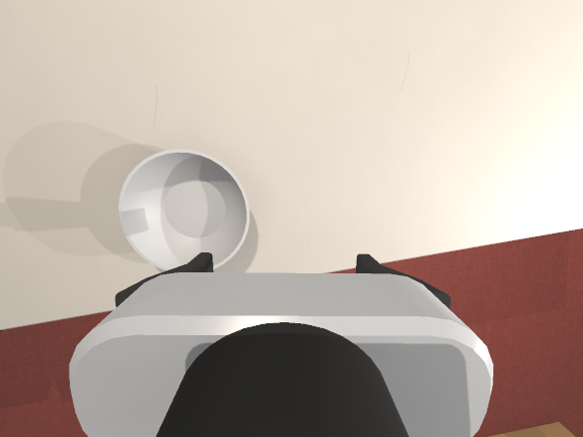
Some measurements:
The straight-line distance between point x=543, y=87 and the bowl at pixel x=183, y=209 is sixteen inches.
distance from point x=246, y=256 to point x=532, y=427 is roughly seventy-nine inches
The straight-line distance between point x=371, y=139 and point x=101, y=100 is eleven inches.
Measured from the camera, the farther of point x=543, y=87 and point x=532, y=427 is point x=532, y=427.
The distance of point x=386, y=157 from point x=108, y=92 is about eleven inches.
In this image, the depth of point x=371, y=139 is roughly eleven inches.
